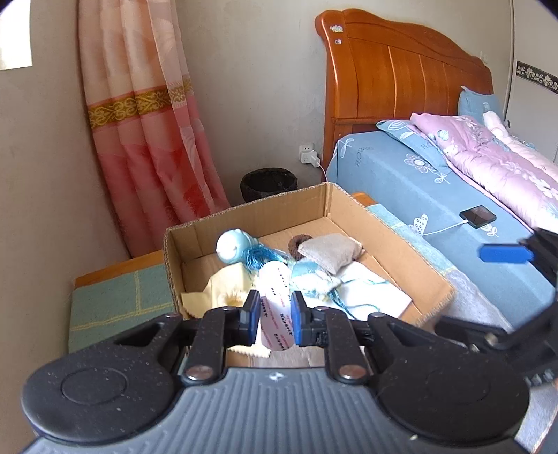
viewer distance to the spot at 484,167 (mm) ... 698
distant one of the spot at 344,196, the spot at 205,68 ... spot at 205,68
distance from camera to the spot at 307,338 (mm) ... 99
the spot at 471,284 compared to the spot at 394,162, nearer ... spot at 471,284
viewer distance to the spot at 230,214 (mm) ... 339
